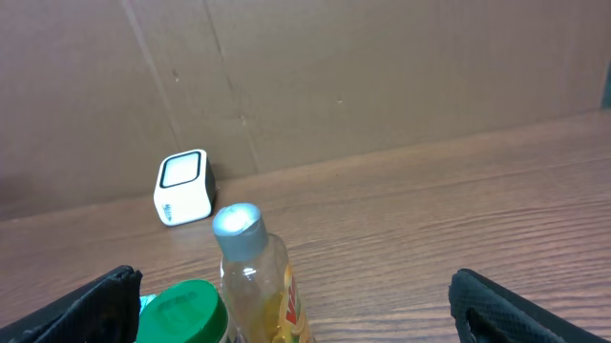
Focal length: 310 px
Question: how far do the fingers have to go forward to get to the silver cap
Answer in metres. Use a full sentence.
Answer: Along where the gripper points, the separation between its tips and the silver cap is 0.080 m.

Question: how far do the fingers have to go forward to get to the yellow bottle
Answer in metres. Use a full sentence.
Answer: Along where the gripper points, the separation between its tips and the yellow bottle is 0.075 m.

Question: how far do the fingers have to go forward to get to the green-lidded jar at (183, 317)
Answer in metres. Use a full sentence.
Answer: Along where the gripper points, the separation between its tips and the green-lidded jar at (183, 317) is 0.093 m.

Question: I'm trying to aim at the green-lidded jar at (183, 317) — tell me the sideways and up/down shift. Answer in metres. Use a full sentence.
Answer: To line the gripper up with the green-lidded jar at (183, 317), it should move 0.091 m to the left and 0.128 m down.

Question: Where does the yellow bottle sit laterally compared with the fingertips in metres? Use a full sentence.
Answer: The horizontal offset in the image from the tool tip to the yellow bottle is 0.028 m to the left.

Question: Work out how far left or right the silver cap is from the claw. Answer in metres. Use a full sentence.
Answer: The lateral shift required before the jaws line up with the silver cap is 0.038 m to the left.

